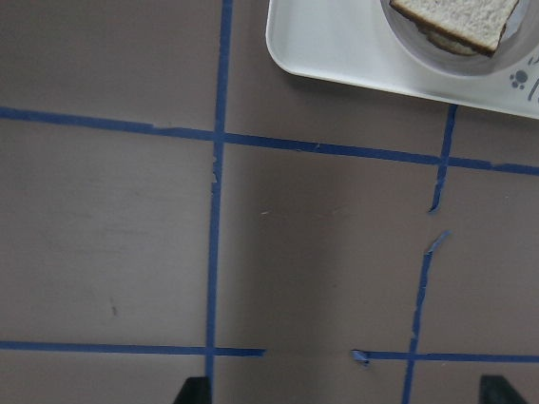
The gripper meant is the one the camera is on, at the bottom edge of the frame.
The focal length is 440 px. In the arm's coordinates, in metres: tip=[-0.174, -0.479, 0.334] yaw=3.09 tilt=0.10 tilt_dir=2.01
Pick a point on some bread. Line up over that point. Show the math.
Bread: at (470, 23)
Spot straight below the gripper: (303, 223)
Error right in the picture ≈ 0.146 m
Error up in the picture ≈ 0.192 m
Picture right, in the arm's axes = (cos(yaw), sin(yaw)) = (cos(3.09), sin(3.09)) = (-0.999, 0.052)
Picture up, in the arm's axes = (-sin(yaw), cos(yaw)) = (-0.052, -0.999)
Move = error right · picture right + error up · picture up = 0.146 · (-0.999, 0.052) + 0.192 · (-0.052, -0.999) = (-0.156, -0.184) m
New position = tip + move = (-0.174, -0.479) + (-0.156, -0.184) = (-0.330, -0.663) m
Distance to move = √((-0.156)² + (-0.184)²) = 0.241 m
Lined up before moving (within 0.02 m)? 0.241 ≥ 0.02, so no
